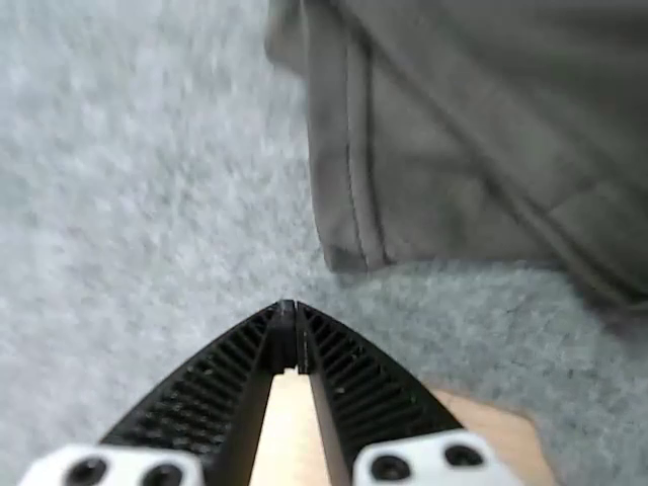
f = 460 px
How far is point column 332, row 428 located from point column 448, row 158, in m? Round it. 0.08 m
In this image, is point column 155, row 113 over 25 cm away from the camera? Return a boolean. false
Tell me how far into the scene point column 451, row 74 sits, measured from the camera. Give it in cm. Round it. 13 cm
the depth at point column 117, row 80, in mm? 158 mm
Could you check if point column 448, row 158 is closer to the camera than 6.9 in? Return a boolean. true
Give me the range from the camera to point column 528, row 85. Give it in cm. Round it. 13 cm
